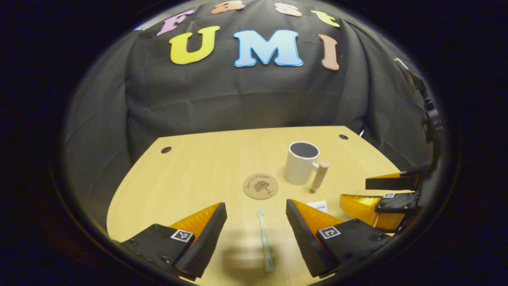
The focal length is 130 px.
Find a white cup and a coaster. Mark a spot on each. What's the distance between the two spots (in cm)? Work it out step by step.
White cup: at (304, 153), depth ≈ 31.6 cm
Coaster: at (260, 184), depth ≈ 33.0 cm
Offset in the image plane ≈ 14.9 cm
Depth offset = 33.0 − 31.6 = 1.4 cm
Distance = √(offset in the image plane² + depth offset²) = √(14.9² + 1.4²) = 15.0 cm
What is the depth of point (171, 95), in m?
0.570
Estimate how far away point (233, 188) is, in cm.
32.1
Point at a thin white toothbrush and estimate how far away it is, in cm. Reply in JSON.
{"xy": [260, 215], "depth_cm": 25.0}
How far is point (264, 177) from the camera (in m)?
0.351
